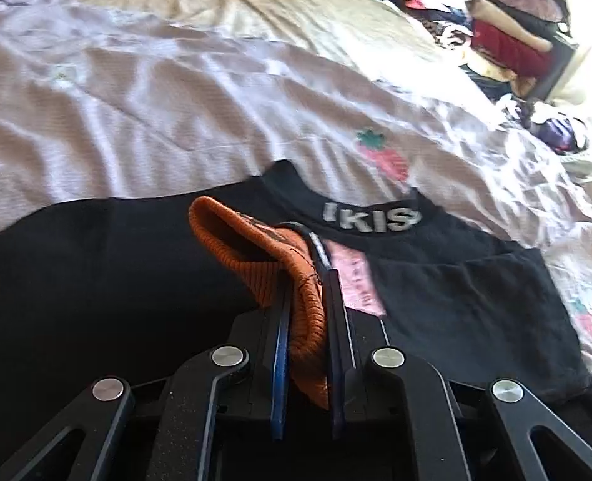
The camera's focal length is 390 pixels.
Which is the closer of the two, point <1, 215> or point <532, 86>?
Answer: Point <1, 215>.
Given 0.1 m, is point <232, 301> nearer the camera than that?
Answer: No.
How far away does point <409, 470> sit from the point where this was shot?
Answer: Approximately 0.051 m.
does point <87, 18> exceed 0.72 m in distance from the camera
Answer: No.
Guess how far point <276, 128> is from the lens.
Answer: Approximately 0.324 m.
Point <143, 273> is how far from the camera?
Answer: Approximately 0.184 m.
